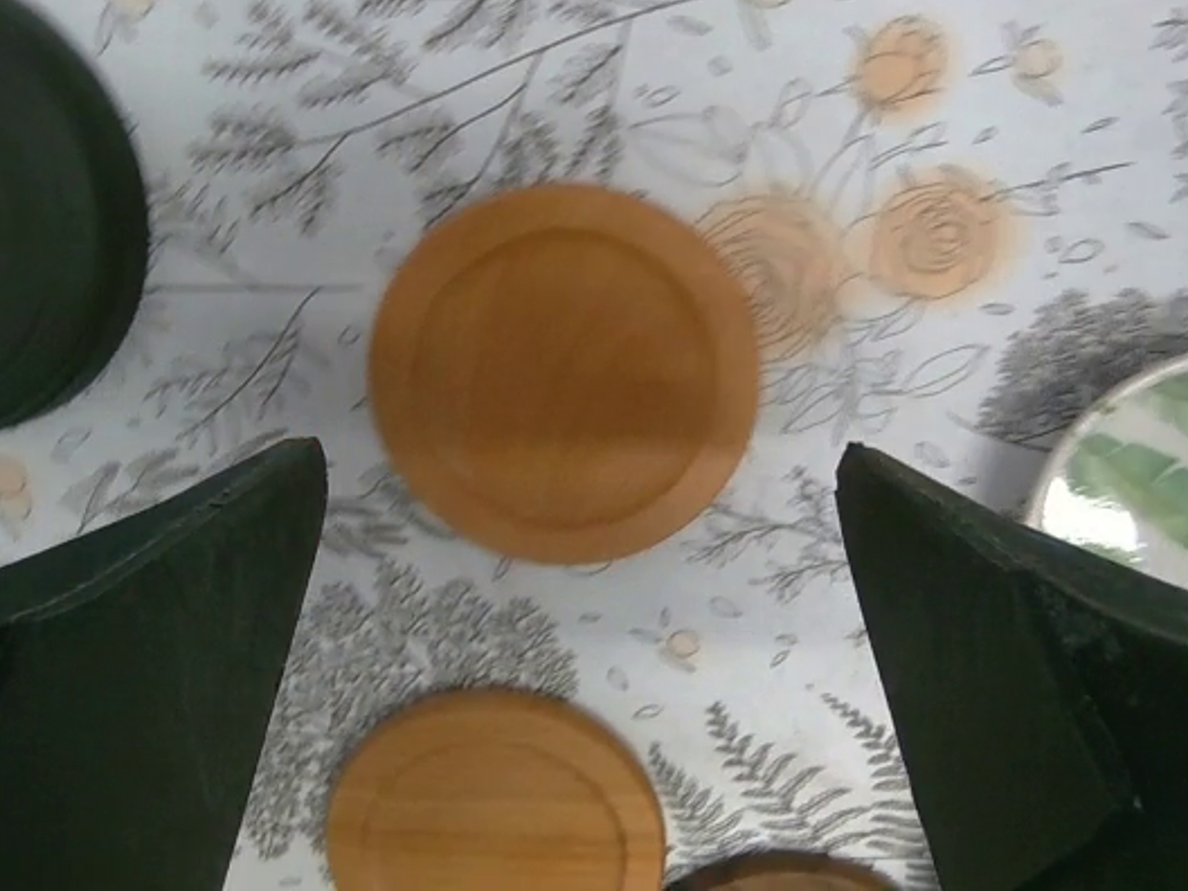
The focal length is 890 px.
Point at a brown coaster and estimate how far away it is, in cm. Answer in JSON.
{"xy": [484, 790], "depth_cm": 22.5}
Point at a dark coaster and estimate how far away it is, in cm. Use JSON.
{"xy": [14, 183], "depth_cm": 18.9}
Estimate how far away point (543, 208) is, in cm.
19.6
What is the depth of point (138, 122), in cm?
19.9
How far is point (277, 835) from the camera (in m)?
0.238
